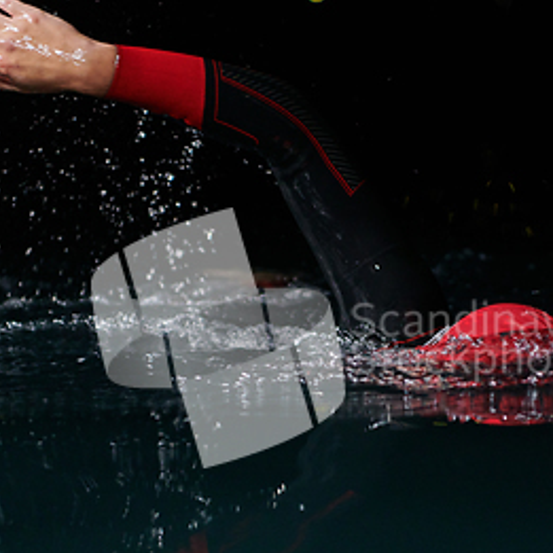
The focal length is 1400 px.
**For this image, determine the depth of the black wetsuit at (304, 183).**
145 centimeters

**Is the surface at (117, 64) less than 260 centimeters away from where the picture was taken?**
Yes

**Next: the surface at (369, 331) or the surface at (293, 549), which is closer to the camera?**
The surface at (293, 549)

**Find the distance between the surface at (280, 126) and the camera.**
141 centimeters

